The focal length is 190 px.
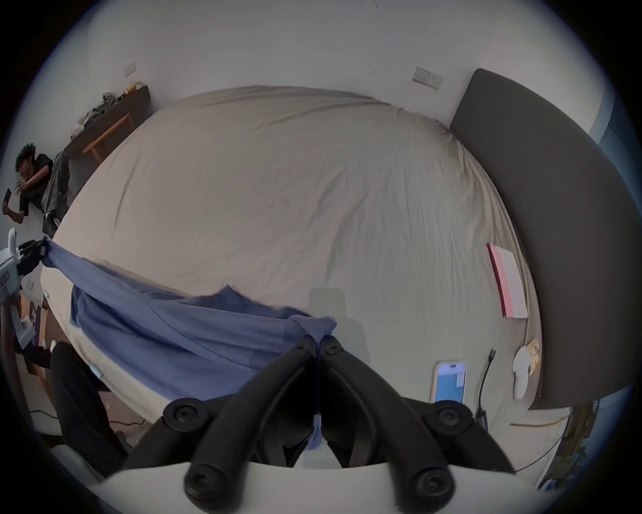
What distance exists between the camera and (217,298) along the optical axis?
27.3cm

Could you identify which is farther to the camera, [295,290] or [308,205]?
[308,205]

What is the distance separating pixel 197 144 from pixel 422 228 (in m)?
0.73

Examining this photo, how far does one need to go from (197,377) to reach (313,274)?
0.25 m

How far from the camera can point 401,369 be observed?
25.4 cm

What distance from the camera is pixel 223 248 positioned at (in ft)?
1.04

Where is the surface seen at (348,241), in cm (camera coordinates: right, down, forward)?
(5.2, -3.0, 35.1)

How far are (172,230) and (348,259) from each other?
374mm

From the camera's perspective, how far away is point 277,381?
64 millimetres

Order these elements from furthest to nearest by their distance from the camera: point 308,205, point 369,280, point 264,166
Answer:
point 264,166
point 308,205
point 369,280

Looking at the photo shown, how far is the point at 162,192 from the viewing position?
37.1 cm

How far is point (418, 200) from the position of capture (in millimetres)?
434

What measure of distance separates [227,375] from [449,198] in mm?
659

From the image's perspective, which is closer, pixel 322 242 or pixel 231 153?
pixel 322 242

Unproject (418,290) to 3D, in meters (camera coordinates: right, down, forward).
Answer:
(0.180, 0.062, 0.320)

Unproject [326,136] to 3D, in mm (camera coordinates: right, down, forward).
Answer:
(18, -387, 531)

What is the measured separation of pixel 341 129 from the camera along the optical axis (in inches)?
22.39

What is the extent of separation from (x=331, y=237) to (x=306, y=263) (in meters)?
0.07

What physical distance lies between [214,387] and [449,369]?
384 mm

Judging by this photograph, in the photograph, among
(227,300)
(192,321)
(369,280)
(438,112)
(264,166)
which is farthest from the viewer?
(438,112)

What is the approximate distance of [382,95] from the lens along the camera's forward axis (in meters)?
0.83

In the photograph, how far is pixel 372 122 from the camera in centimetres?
64.4

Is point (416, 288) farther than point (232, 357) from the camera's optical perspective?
Yes
